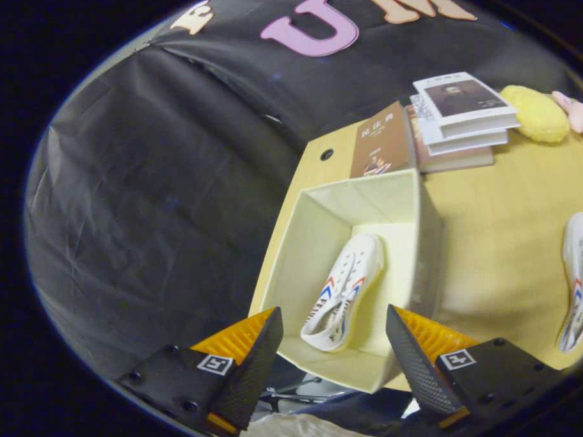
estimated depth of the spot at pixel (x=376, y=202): 30.0 cm
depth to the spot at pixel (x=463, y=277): 22.5 cm
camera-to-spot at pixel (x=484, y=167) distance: 26.7 cm
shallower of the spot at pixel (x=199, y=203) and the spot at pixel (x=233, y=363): the spot at pixel (x=233, y=363)
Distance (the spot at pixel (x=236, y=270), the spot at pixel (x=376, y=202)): 64.6 cm
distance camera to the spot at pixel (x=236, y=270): 78.1 cm
